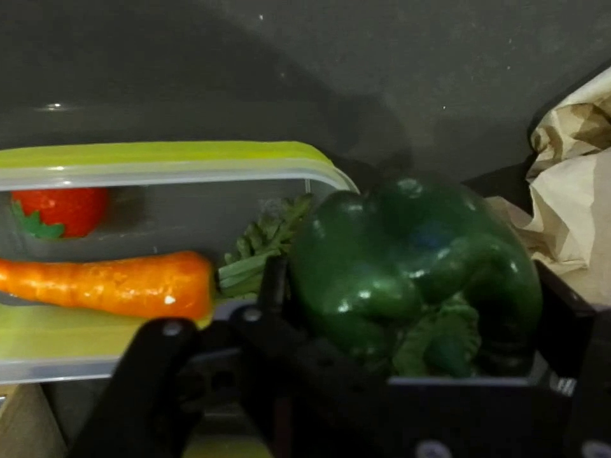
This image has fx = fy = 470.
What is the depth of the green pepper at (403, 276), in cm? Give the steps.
Actual size ≈ 7.0 cm
Edges: (290, 275), (537, 278)
Size in the image = √((537 − 290)² + (278 − 275)²) = 247 px
Distance = focal length × actual size ÷ size in the image = 470 × 7.0 ÷ 247 = 13.3 cm
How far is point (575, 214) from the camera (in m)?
0.228
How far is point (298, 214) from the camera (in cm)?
28.1
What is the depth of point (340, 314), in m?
0.123
